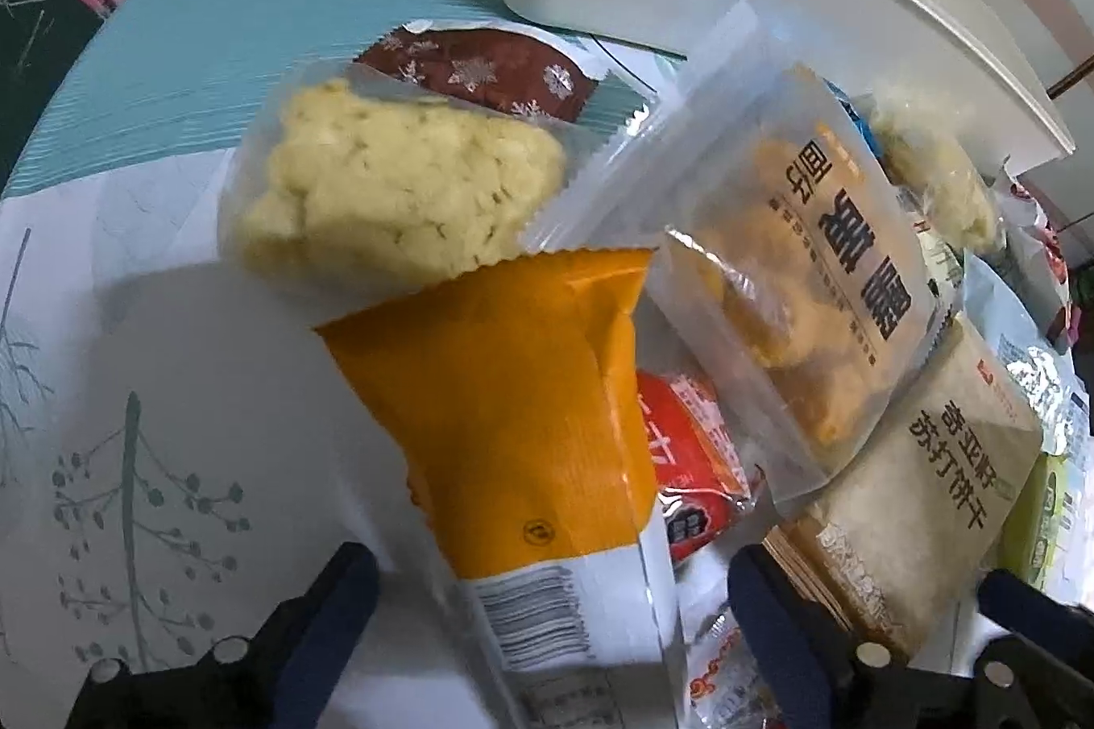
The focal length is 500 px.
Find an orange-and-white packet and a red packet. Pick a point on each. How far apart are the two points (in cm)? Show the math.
Orange-and-white packet: pixel (543, 436), depth: about 7.2 cm
Red packet: pixel (696, 453), depth: about 10.3 cm
Difference across the image: about 3.3 cm
Depth difference = 10.3 - 7.2 = 3.1 cm
Distance = sqrt(difference across the image^2 + depth difference^2) = sqrt(3.3^2 + 3.1^2) = 4.5 cm
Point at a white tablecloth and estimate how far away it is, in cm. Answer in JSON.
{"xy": [172, 372], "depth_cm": 11.3}
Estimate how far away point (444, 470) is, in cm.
7.3
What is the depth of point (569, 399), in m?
0.071
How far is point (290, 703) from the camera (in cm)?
6.4
